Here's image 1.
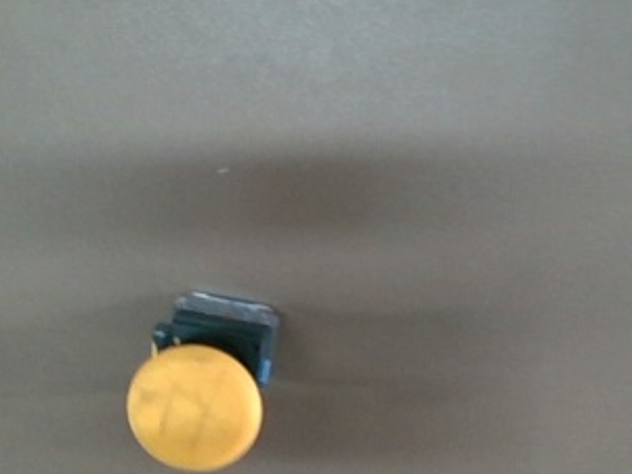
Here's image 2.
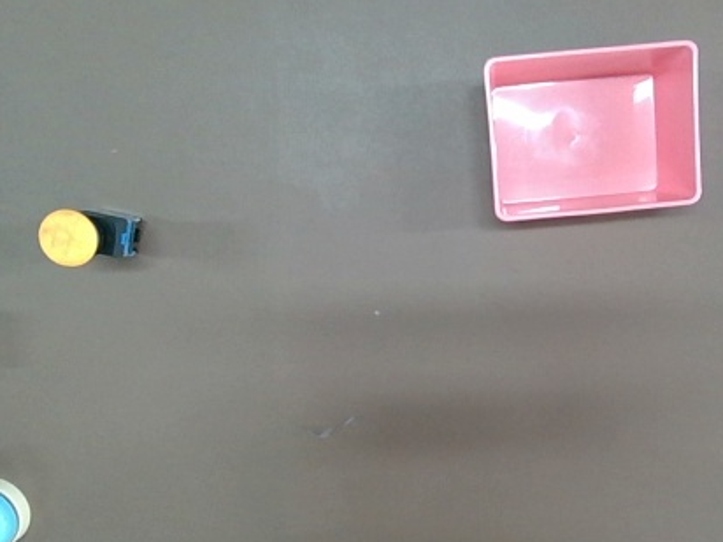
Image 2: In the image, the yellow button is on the left.
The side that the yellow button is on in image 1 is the left.
